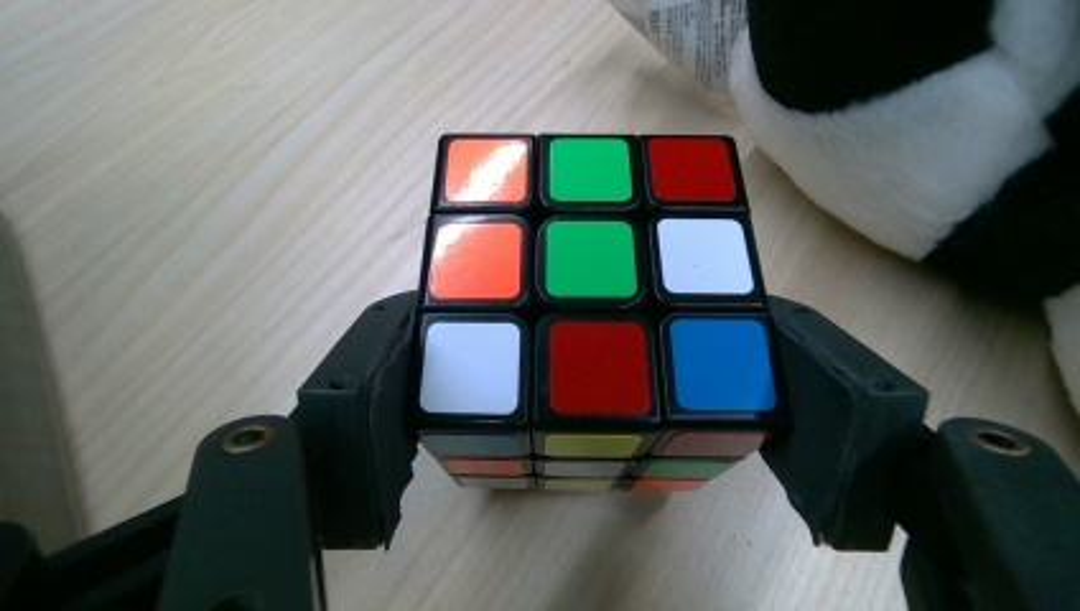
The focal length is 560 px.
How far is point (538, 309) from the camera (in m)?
0.09
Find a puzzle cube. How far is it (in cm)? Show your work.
Location: (597, 288)
Endpoints: (416, 313), (765, 313)
Size in the image = 765 - 416 = 349 px
Physical size ≈ 5.3 cm
Distance = focal length · physical size / size in the image = 560 · 5.3 / 349 = 8.5 cm
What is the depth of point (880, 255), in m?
0.17
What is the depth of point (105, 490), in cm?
14.5
